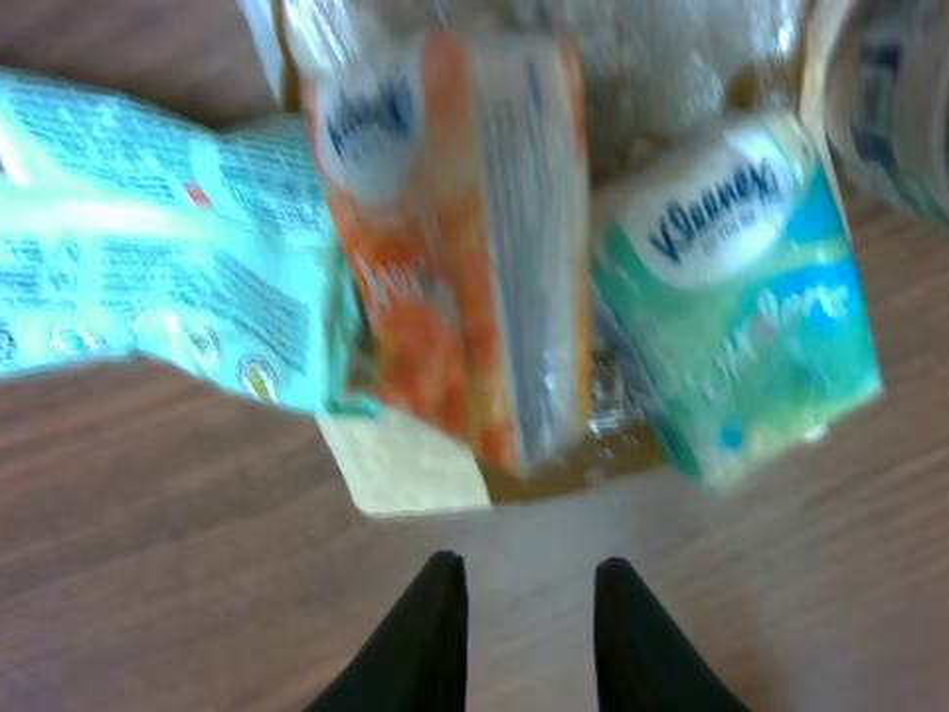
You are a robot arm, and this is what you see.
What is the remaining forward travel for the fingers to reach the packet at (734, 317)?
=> 5.4 centimetres
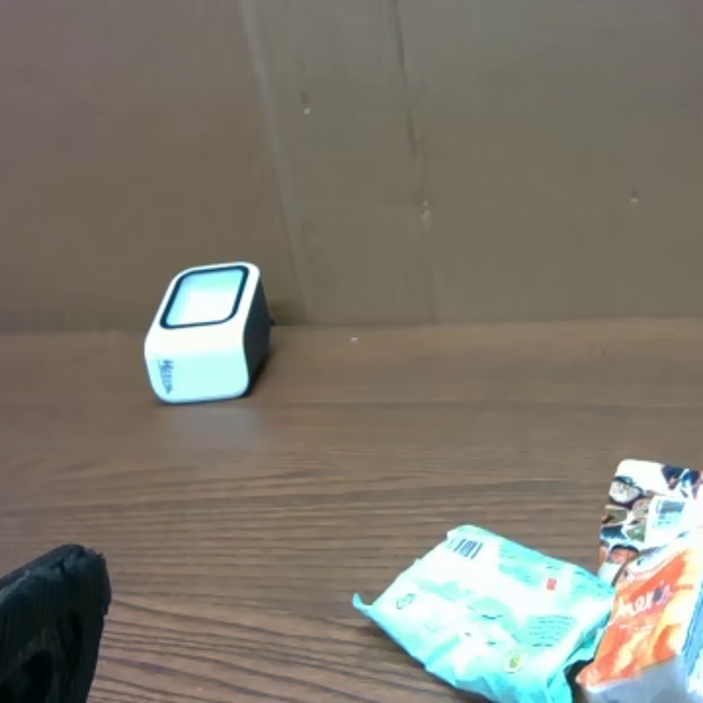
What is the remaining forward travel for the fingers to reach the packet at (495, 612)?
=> 14.0 centimetres
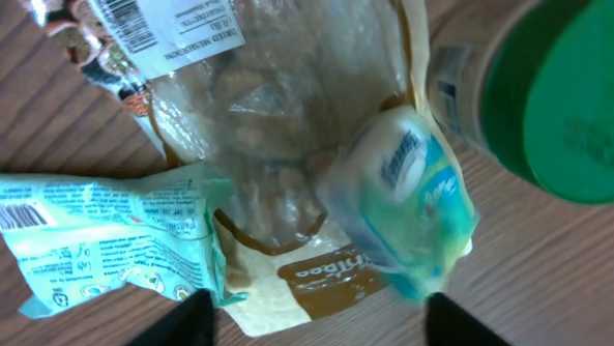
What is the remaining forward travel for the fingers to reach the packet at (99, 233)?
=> 6.0 centimetres
